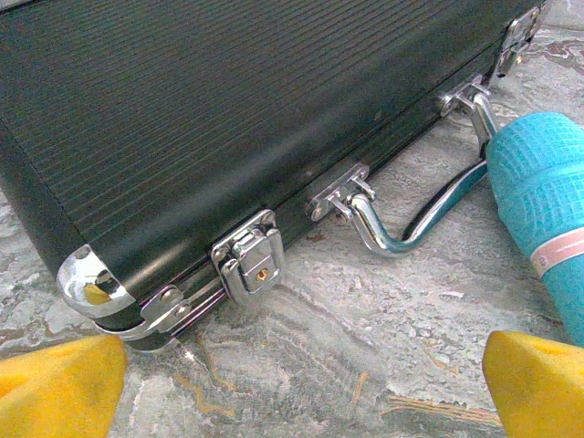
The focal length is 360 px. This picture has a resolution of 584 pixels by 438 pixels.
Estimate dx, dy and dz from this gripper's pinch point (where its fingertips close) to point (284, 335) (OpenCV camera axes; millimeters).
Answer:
(-6, 13, 57)

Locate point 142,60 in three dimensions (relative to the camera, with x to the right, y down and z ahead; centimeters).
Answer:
(-6.8, -7.1, 15.8)

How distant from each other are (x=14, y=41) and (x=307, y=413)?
0.720 ft

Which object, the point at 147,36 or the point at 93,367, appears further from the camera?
the point at 147,36

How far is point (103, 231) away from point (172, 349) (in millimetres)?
67

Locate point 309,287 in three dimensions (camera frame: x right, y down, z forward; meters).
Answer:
(0.006, 0.031, 0.161)

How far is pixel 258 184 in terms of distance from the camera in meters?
0.121

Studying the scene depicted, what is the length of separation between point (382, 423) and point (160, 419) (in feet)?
0.272

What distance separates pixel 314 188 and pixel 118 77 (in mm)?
97

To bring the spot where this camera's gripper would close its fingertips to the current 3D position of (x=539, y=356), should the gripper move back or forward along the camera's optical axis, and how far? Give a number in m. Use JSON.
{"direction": "back", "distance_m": 0.019}

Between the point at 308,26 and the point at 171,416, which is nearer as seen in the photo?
the point at 171,416

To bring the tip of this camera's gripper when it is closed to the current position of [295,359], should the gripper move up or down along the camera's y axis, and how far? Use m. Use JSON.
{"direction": "down", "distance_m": 0.021}

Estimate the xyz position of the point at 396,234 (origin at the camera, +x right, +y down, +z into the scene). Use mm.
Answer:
(49, 7, 175)

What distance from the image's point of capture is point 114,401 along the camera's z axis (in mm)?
90

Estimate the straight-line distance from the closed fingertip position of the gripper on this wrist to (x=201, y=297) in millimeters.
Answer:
53

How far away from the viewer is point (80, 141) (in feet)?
0.424

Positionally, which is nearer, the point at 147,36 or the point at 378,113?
the point at 378,113

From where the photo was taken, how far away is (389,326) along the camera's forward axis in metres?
0.149

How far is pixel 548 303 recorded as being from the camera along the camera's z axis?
0.150 meters

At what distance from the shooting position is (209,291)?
0.436 ft

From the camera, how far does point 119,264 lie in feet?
0.332

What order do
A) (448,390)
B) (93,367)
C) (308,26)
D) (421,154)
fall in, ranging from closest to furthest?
(93,367), (448,390), (308,26), (421,154)

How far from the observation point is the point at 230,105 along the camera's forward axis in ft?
0.447

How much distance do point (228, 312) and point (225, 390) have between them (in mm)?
31

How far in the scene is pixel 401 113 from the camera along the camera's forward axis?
6.32 inches

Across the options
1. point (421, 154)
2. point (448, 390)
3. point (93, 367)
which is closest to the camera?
point (93, 367)

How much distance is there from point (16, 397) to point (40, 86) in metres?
0.140
